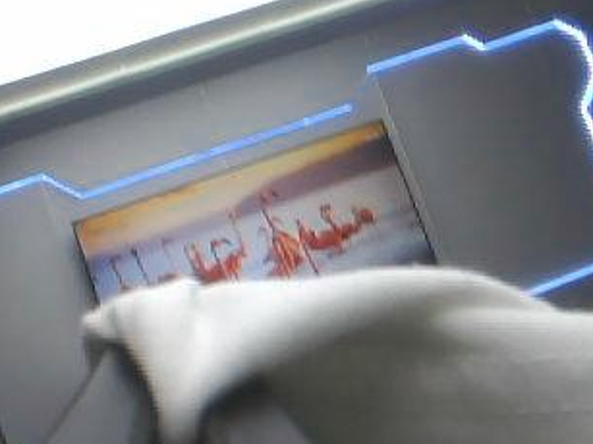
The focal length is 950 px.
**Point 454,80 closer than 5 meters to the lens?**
Yes

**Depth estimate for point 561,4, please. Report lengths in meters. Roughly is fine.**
3.53 meters

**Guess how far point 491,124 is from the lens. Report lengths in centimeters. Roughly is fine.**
339 centimeters

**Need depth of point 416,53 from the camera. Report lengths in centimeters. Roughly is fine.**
338 centimeters

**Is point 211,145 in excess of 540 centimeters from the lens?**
No

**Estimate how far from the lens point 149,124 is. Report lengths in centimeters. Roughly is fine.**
315 centimeters

